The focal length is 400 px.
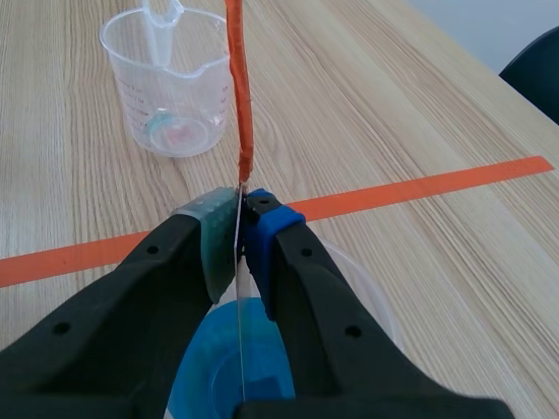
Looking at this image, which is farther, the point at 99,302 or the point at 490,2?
the point at 490,2

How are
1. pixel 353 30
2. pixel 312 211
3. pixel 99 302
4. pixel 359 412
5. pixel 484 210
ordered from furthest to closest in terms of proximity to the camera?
pixel 353 30
pixel 484 210
pixel 312 211
pixel 99 302
pixel 359 412

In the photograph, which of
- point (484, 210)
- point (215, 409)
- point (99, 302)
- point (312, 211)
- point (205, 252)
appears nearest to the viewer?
point (99, 302)

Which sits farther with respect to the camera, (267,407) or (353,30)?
(353,30)

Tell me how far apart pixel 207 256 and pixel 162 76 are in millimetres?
178

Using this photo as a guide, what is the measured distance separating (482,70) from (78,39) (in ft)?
1.550

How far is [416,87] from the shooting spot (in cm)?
43.8

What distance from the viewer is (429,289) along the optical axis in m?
0.274

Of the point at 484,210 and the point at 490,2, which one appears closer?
the point at 484,210

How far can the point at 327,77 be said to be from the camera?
16.82 inches

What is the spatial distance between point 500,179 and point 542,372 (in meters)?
0.174

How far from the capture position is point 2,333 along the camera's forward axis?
8.64 inches

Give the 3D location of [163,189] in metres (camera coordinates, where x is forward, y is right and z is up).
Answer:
(0.300, -0.088, 0.015)

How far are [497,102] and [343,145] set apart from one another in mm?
216

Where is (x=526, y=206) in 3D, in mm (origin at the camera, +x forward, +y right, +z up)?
(338, 213, 3)

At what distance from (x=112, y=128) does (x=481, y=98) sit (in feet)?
1.276

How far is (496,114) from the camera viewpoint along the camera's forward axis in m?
0.425

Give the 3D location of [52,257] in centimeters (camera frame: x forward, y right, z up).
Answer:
(25.2, -14.5, -3.0)

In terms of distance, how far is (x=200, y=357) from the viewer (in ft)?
0.657

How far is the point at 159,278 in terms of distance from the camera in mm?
83

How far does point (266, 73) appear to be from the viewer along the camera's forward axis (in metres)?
0.417

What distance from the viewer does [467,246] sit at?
11.89 inches

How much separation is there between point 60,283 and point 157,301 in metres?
0.193
